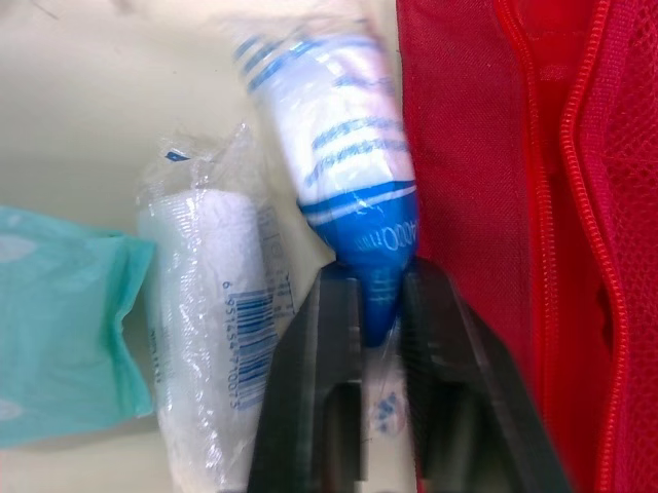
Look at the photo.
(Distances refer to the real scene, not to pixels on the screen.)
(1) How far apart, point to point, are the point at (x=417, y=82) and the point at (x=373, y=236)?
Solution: 6.0 centimeters.
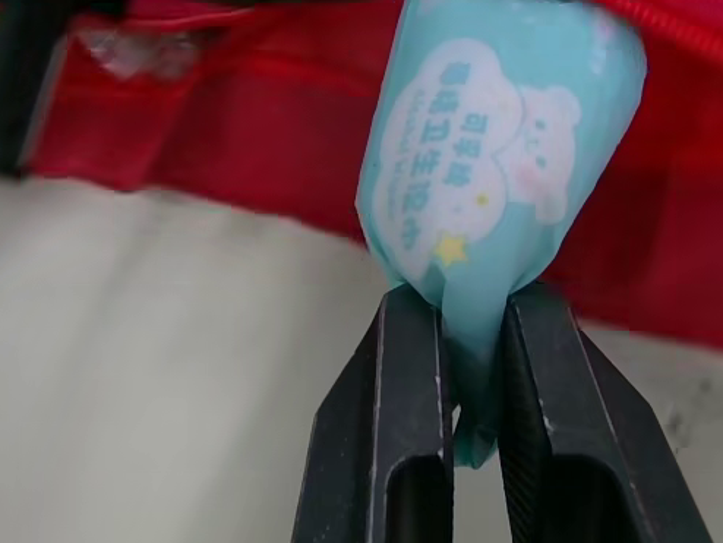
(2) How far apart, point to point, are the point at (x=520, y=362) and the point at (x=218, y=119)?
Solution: 14.7 centimeters.
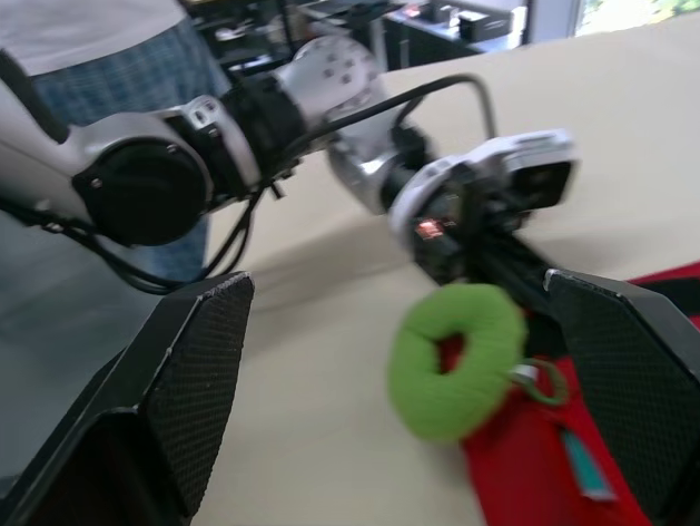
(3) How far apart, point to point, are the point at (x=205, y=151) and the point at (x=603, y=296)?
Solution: 25.3 centimeters.
